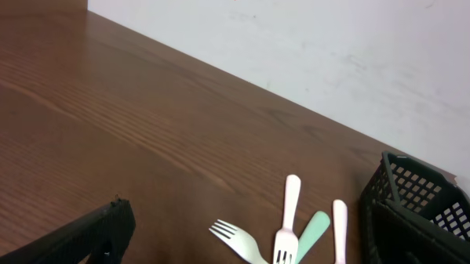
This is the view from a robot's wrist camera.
By how much, and which way, is the black basket at <406, 182> off to the side of the gripper? (in centimeters)
Answer: right by 23.2 centimetres
How far forward along the tool axis does the white fork at <287, 240> sit relative to the gripper's fingertips? (in centimeters)
Answer: about 13.8 centimetres
In this wrist-cam shot, is the white fork at <287, 240> on the left or the right side of the fingers?
Answer: right
What forward distance along the gripper's pointing direction separates the fingertips from the black basket at <406, 182>? (in centimeters)
Answer: about 22.8 centimetres
Seen from my wrist camera, is the white fork at <287, 240> above or below my line, and how far? (in centimeters)
Answer: down by 18.5 centimetres
